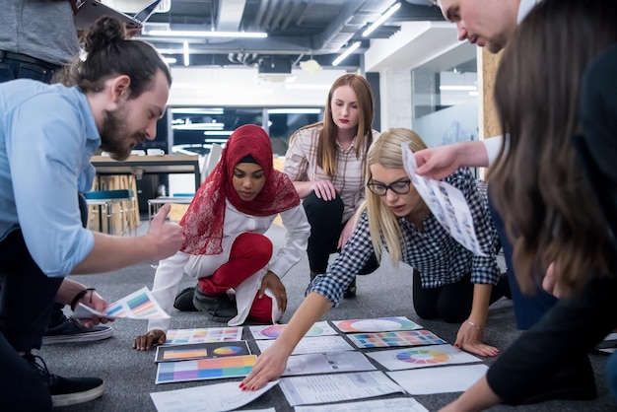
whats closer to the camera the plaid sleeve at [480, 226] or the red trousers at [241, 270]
the plaid sleeve
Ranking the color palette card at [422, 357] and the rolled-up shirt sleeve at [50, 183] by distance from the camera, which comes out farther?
the color palette card
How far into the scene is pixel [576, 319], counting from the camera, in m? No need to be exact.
1.6 metres
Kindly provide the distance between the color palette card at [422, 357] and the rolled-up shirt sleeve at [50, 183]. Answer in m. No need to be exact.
1.1 metres
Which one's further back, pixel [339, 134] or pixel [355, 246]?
pixel [339, 134]
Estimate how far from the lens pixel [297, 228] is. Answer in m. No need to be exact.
3.1 metres
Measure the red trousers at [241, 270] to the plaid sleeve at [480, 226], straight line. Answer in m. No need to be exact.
0.9 metres
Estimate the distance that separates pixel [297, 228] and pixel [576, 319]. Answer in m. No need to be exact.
1.5 metres
